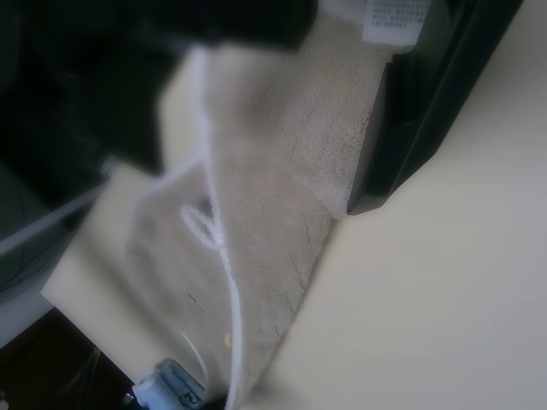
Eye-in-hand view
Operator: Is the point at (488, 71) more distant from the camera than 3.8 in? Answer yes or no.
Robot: yes
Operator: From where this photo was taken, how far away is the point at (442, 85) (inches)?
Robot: Roughly 2.6 in from the viewpoint.
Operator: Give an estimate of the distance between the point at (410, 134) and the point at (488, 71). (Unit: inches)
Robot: They're about 5.4 in apart.
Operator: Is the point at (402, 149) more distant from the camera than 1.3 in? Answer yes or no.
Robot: yes
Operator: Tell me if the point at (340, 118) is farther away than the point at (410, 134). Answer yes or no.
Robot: yes
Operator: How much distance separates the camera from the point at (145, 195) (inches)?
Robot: The point at (145, 195) sits about 12.6 in away.
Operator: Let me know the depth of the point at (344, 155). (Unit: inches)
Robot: It's roughly 8.0 in from the lens.
